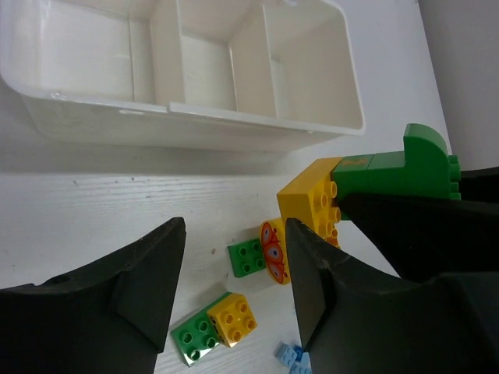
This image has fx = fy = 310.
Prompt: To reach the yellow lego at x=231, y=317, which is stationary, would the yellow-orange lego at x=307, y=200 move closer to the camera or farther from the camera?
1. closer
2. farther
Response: 2

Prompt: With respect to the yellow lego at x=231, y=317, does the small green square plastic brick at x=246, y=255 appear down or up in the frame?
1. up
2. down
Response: 1

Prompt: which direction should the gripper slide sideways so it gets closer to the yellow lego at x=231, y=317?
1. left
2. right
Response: 1

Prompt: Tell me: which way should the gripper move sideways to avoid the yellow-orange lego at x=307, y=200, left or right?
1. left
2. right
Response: 1

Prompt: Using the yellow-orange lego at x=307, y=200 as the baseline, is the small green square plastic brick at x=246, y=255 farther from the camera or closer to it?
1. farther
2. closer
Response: 1

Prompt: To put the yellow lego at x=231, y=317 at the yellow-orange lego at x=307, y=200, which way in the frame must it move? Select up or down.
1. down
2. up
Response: 2

